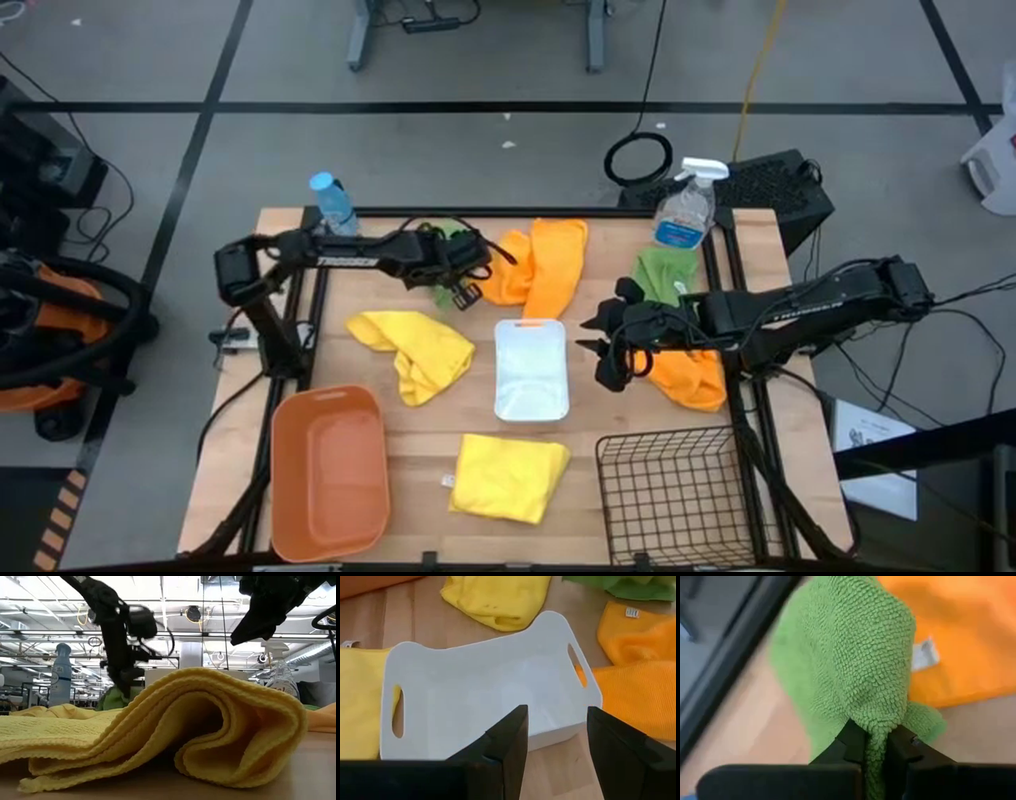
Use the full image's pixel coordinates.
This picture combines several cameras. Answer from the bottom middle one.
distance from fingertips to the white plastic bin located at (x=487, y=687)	194 mm
